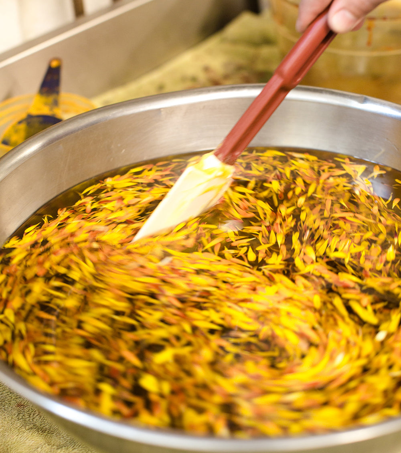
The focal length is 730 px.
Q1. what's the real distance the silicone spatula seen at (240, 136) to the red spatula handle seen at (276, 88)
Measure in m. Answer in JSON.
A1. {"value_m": 0.040}

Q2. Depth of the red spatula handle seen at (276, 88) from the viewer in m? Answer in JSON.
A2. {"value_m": 0.489}

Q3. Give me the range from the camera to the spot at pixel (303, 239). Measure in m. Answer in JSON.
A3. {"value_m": 0.497}

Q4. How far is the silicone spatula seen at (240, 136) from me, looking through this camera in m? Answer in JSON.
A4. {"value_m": 0.499}

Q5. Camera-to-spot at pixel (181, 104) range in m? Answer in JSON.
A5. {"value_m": 0.556}

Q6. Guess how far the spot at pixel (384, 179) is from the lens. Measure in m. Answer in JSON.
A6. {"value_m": 0.543}

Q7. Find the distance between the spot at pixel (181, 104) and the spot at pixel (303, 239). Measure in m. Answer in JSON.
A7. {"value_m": 0.146}

